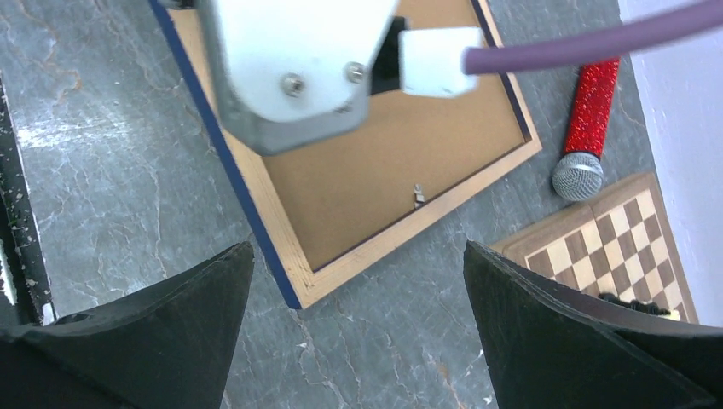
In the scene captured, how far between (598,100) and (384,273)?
0.331 m

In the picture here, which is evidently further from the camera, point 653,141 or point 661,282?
point 653,141

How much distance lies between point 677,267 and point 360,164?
1.566ft

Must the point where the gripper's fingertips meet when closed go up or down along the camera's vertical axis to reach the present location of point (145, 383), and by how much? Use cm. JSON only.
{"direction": "down", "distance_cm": 2.0}

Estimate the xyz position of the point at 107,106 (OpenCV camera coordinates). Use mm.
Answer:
(-180, -71, 260)

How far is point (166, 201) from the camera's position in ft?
0.883

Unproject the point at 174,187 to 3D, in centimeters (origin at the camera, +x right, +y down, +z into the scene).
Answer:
(-13.8, -1.3, 27.2)

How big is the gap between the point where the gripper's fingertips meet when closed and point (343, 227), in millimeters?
113

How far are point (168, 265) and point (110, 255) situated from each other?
0.037 metres

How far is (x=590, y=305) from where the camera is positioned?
8.2 centimetres

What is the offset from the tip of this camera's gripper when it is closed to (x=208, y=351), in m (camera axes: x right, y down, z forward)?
(-0.042, 0.025, -0.044)

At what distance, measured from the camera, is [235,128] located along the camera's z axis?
96 mm

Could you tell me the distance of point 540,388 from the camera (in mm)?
86

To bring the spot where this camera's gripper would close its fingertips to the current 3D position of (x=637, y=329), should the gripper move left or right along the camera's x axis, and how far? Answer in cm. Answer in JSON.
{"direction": "right", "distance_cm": 4.7}

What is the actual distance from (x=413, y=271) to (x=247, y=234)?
15.5 centimetres

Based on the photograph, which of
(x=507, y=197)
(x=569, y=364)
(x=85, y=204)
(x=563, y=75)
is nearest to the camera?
(x=569, y=364)

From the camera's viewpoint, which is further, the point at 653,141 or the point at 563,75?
the point at 653,141

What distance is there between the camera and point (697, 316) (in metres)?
0.535

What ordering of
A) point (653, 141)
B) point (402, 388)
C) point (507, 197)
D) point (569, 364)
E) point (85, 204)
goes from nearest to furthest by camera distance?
point (569, 364)
point (85, 204)
point (402, 388)
point (507, 197)
point (653, 141)

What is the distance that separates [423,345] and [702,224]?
463 mm

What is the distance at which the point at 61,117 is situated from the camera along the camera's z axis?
0.815 ft

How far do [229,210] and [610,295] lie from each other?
41.2 centimetres

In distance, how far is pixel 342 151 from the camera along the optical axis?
0.271 m

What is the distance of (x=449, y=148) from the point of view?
1.122 ft

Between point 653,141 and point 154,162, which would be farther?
point 653,141

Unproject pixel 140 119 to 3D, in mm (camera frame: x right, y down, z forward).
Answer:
(-160, -63, 267)

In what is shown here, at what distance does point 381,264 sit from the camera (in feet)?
1.101
